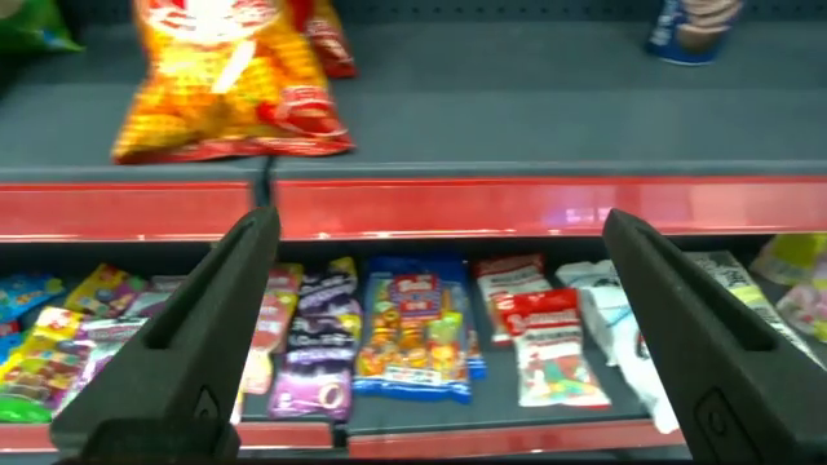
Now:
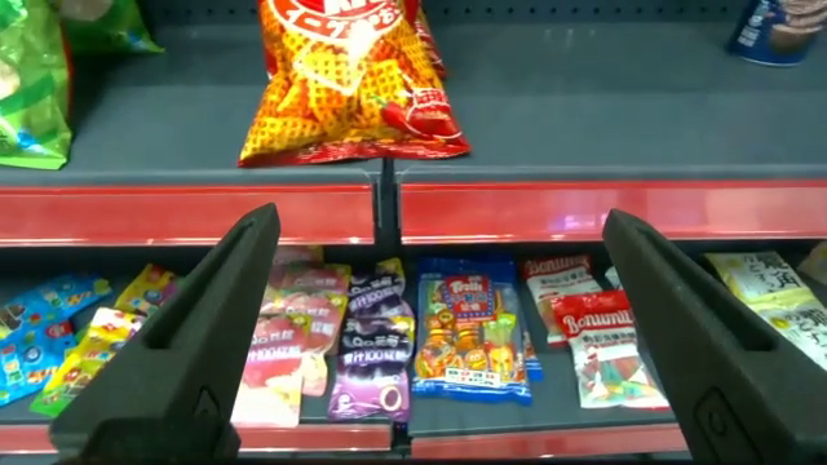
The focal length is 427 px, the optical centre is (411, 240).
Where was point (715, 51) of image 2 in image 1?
[634, 50]
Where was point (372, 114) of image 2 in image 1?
[244, 111]
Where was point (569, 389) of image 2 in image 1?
[510, 387]
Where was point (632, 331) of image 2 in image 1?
[577, 329]
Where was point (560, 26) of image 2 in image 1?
[486, 25]
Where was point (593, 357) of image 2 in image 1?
[535, 355]
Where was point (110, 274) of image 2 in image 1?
[63, 273]
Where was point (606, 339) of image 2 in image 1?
[550, 337]
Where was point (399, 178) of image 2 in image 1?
[275, 176]
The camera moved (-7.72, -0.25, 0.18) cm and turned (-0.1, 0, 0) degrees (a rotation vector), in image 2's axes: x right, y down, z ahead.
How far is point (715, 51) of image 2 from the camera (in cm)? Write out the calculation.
In image 1: (634, 50)
Lens distortion: small
With the camera's turn undone = (634, 50) rotated by (0.1, 0, 0) degrees = (634, 49)
Parallax in x = 634 - 715 = -81 px
Pixels from centre = 634 - 411 = 223 px
Depth = (focal length * move right - pixels from centre * move ahead) / parallax = (427 * (-7.72) - 223 * 0.18) / (-81) = (-3296.44 - 40.14) / (-81) = -3336.58 / (-81) = 41.2 cm
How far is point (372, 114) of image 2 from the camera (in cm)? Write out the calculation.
In image 1: (244, 111)
Lens distortion: small
With the camera's turn undone = (244, 111) rotated by (0.1, 0, 0) degrees = (244, 110)
Parallax in x = 244 - 372 = -128 px
Pixels from centre = 244 - 411 = -167 px
Depth = (focal length * move right - pixels from centre * move ahead) / parallax = (427 * (-7.72) - (-167) * 0.18) / (-128) = (-3296.44 - (-30.06)) / (-128) = -3266.38 / (-128) = 25.5 cm
